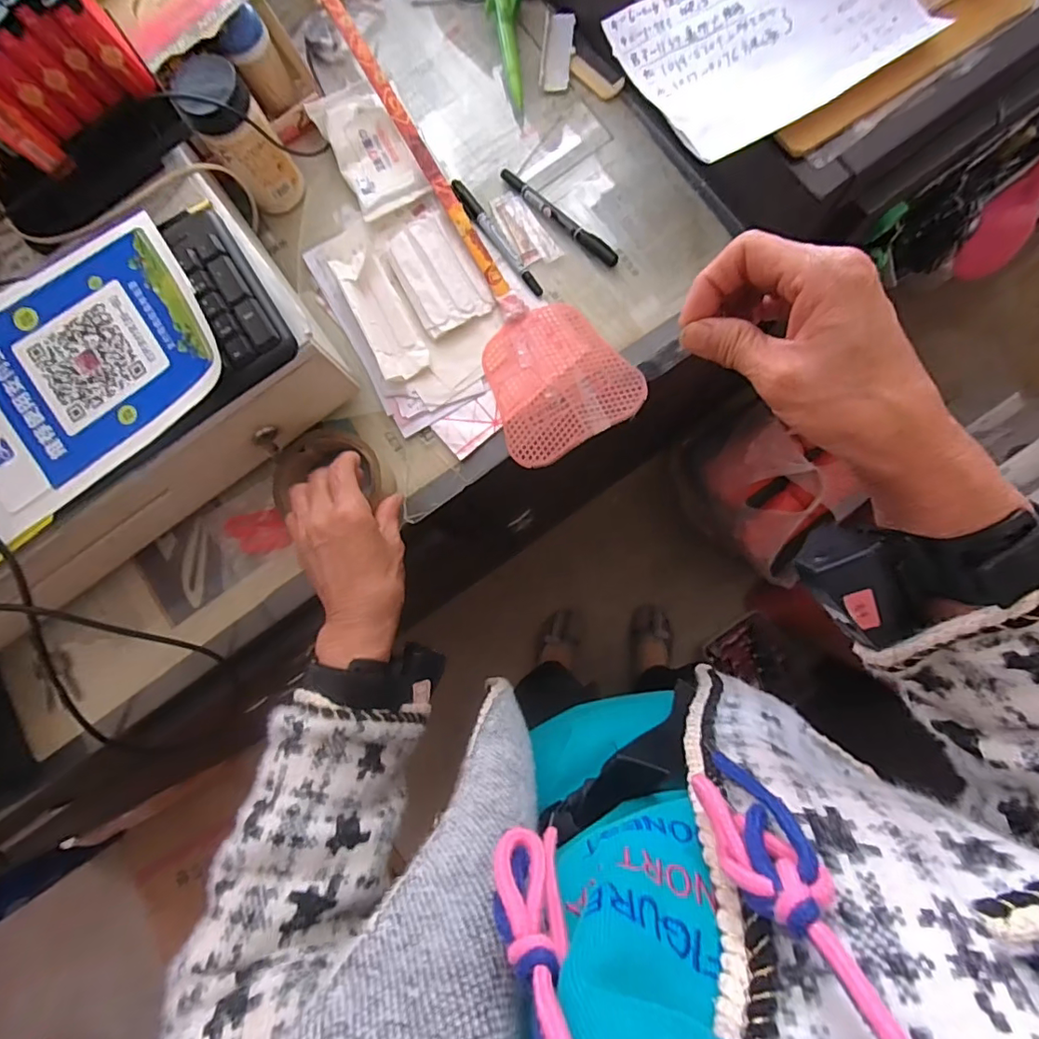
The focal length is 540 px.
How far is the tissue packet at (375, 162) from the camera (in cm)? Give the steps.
Edge pixels: (337, 91), (401, 209)
Actual size across the line of sight ≈ 12.5 cm
Apparent size = √((401 − 337)² + (209 − 91)²) = 134 px
Distance = focal length × actual size ÷ apparent size = 540 × 12.5 ÷ 134 = 50.4 cm
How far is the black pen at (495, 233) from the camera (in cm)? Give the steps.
Edge pixels: (451, 181), (542, 297)
Actual size across the line of sight ≈ 13.5 cm
Apparent size = √((542 − 451)² + (297 − 181)²) = 147 px
Distance = focal length × actual size ÷ apparent size = 540 × 13.5 ÷ 147 = 49.6 cm
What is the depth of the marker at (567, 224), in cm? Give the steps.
Edge pixels: (500, 174), (617, 263)
Actual size across the line of sight ≈ 13.5 cm
Apparent size = √((617 − 500)² + (263 − 174)²) = 147 px
Distance = focal length × actual size ÷ apparent size = 540 × 13.5 ÷ 147 = 49.6 cm
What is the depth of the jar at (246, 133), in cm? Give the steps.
Edge pixels: (188, 56), (290, 213)
Actual size across the line of sight ≈ 16.0 cm
Apparent size = √((290 − 188)² + (213 − 56)²) = 187 px
Distance = focal length × actual size ÷ apparent size = 540 × 16.0 ÷ 187 = 46.2 cm
